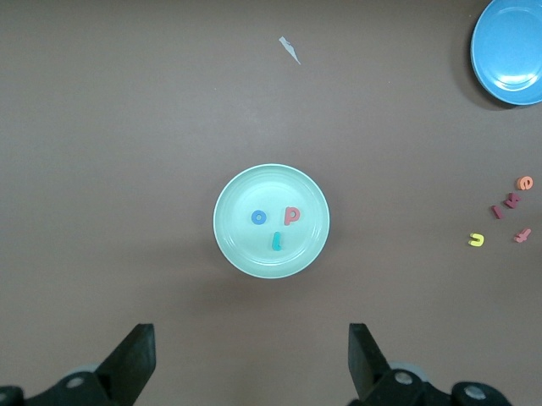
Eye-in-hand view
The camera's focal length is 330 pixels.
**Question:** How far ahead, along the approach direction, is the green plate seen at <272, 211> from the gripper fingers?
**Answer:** About 41.6 centimeters

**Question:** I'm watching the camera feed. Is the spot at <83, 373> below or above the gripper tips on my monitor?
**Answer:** Below

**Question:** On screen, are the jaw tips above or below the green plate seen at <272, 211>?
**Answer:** Below

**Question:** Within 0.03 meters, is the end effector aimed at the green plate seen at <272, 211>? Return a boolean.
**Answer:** True

